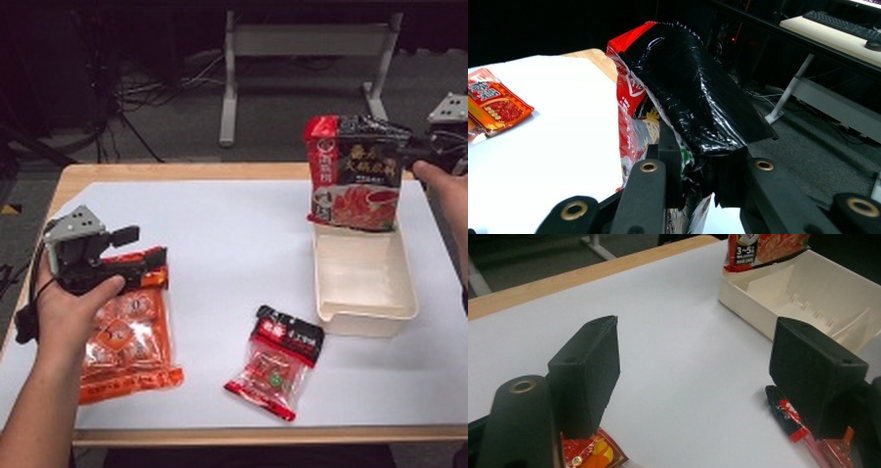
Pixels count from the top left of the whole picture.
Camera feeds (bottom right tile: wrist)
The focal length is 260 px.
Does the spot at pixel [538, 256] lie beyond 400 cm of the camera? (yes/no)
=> no
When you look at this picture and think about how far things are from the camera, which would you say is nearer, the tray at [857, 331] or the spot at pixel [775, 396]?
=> Looks like the spot at pixel [775, 396].
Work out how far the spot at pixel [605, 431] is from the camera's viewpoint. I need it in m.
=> Its depth is about 0.260 m.
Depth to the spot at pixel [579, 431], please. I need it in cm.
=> Maybe 7.9 cm.
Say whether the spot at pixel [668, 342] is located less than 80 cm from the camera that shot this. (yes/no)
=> yes
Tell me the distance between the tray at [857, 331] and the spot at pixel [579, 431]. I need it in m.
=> Straight line: 0.434 m.
